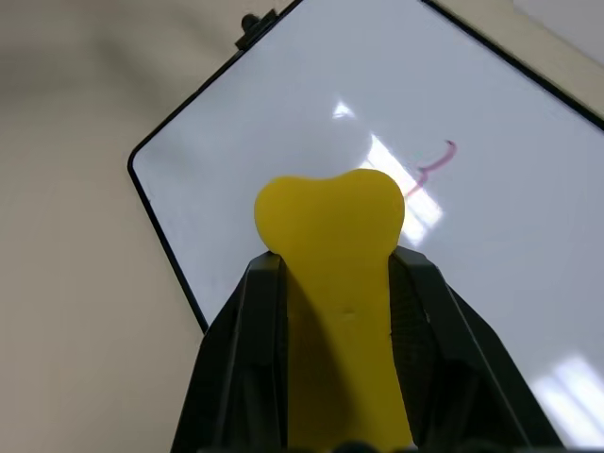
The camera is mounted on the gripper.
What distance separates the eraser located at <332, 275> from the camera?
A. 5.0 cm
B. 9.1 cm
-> B.
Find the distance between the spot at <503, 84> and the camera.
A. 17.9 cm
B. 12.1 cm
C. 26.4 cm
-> A.
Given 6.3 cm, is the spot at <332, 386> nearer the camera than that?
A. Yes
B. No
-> B.
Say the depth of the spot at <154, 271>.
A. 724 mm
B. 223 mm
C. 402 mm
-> B.
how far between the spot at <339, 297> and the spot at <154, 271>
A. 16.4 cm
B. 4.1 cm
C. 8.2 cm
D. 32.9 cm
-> A.
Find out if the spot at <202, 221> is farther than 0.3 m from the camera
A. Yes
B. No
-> B.
